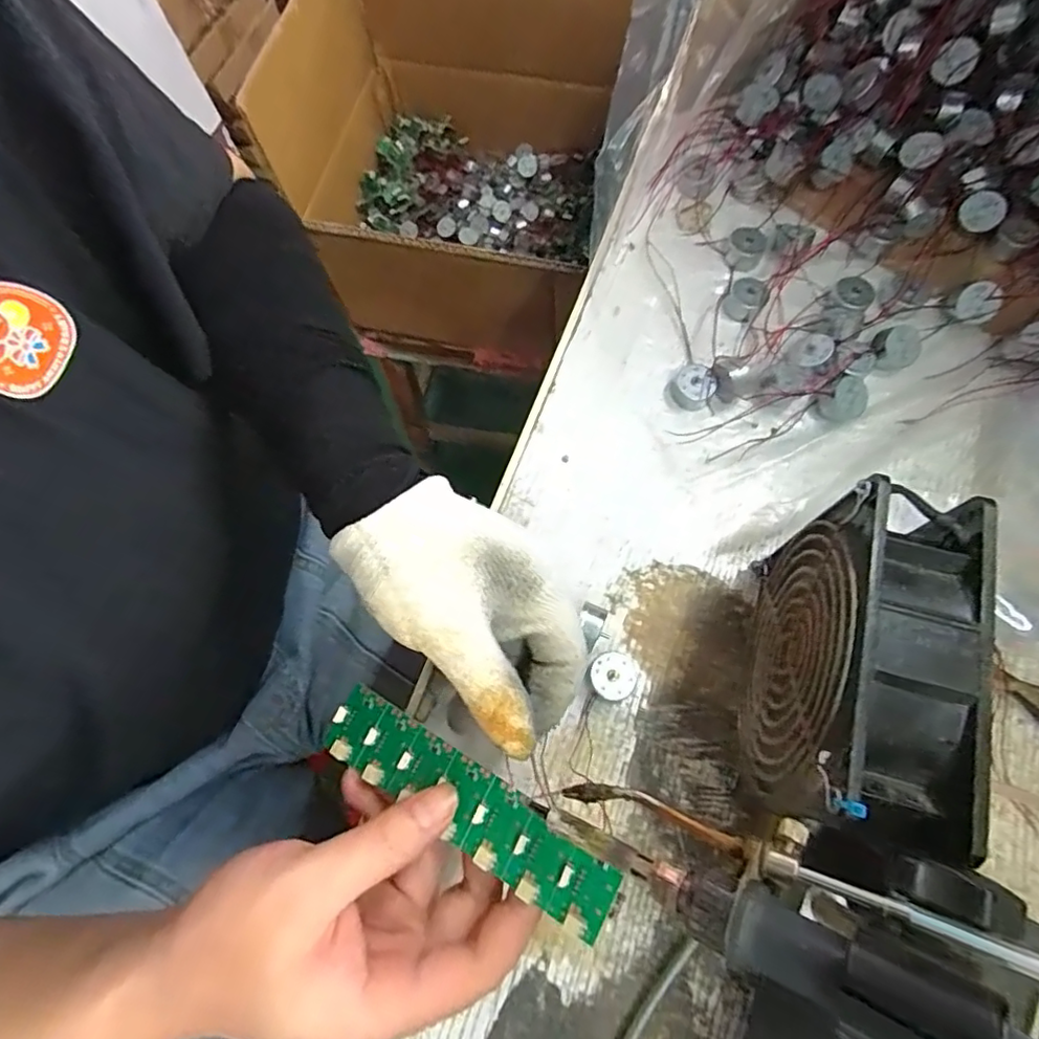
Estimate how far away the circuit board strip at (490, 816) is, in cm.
24.0
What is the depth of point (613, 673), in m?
0.292
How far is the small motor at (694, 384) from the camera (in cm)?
34.7
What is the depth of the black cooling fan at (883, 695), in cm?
24.6
